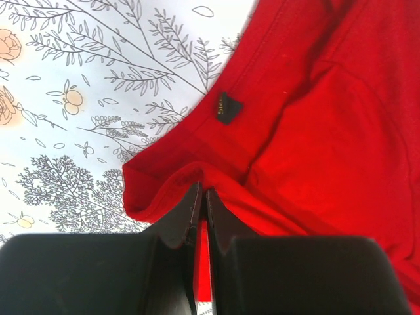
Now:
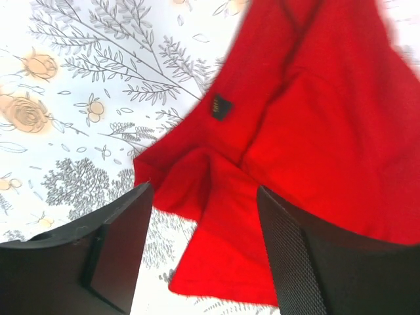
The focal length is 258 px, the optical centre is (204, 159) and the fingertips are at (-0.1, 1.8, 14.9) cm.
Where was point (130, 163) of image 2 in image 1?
[118, 163]
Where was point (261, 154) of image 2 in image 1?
[273, 165]
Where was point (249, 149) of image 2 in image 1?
[258, 159]
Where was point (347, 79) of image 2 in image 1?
[390, 78]
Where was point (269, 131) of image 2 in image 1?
[285, 138]
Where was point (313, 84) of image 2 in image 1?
[345, 84]
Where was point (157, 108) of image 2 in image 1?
[148, 100]
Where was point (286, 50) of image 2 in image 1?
[314, 36]
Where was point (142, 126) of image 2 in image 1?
[129, 120]
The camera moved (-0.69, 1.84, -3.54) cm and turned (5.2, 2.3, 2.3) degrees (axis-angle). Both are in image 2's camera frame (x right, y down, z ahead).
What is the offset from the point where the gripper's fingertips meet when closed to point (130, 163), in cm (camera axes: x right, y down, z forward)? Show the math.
Match in image 1: (118, 163)
Lens distortion: small
Corrected for the turn = (118, 163) rotated by (-5.2, -2.3, -2.3) degrees = (106, 190)
Shift in y = 190 - 163 = 27 px
Pixels from centre = 190 - 159 = 31 px
Depth = (focal length * move down - pixels from centre * move ahead) / shift = (258 * 1.84 - 31 * (-3.54)) / 27 = (474.72 - (-109.74)) / 27 = 584.46 / 27 = 21.6 cm
Right of the camera = (x - centre x) * depth / focal length = (130 - 204) * 21.6 / 258 = -6.2 cm
Down from the camera = (y - centre y) * depth / focal length = (163 - 159) * 21.6 / 258 = 0.3 cm
From the fingertips = (right, down, depth) - fingertips = (-6.2, 0.3, 21.6) - (-0.1, 1.8, 14.9) = (-6.1, -1.5, 6.7) cm
Between the fingers? no
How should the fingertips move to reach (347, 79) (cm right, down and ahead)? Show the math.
Match in image 1: (390, 78)
Lens distortion: small
Corrected for the turn = (390, 78) rotated by (-5.2, -2.3, -2.3) degrees = (368, 98)
Shift in x = 368 - 347 = 21 px
Pixels from centre = 368 - 204 = 164 px
Depth = (focal length * move right - pixels from centre * move ahead) / shift = (258 * (-0.69) - 164 * (-3.54)) / 21 = (-178.02 - (-580.56)) / 21 = 402.54 / 21 = 19.2 cm
Right of the camera = (x - centre x) * depth / focal length = (347 - 204) * 19.2 / 258 = 10.6 cm
Down from the camera = (y - centre y) * depth / focal length = (79 - 159) * 19.2 / 258 = -6.0 cm
From the fingertips = (right, down, depth) - fingertips = (10.6, -6.0, 19.2) - (-0.1, 1.8, 14.9) = (10.7, -7.8, 4.3) cm
Between the fingers? no
